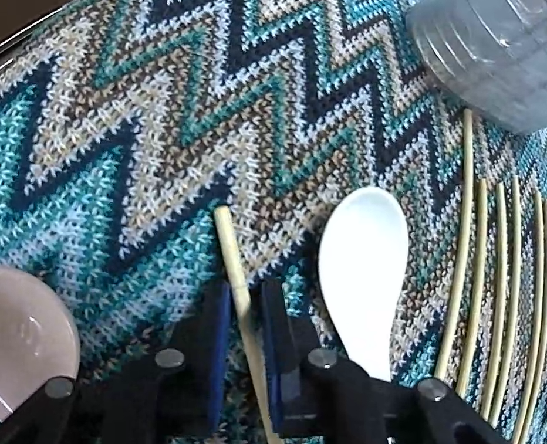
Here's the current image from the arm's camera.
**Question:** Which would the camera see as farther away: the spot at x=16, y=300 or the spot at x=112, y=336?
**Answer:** Probably the spot at x=112, y=336.

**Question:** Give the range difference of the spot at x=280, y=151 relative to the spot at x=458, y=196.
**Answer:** My estimate is -1.6 inches.

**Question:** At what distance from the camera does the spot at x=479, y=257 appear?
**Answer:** 6.9 inches or so.

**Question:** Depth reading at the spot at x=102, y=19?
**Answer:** Roughly 4.4 inches from the viewpoint.

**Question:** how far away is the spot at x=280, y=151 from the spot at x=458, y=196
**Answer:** Roughly 4.3 inches in a straight line.

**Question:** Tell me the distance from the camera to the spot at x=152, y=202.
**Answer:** The camera is 4.6 inches from the spot at x=152, y=202.

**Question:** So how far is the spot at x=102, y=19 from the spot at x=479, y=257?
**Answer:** It comes to 8.5 inches.

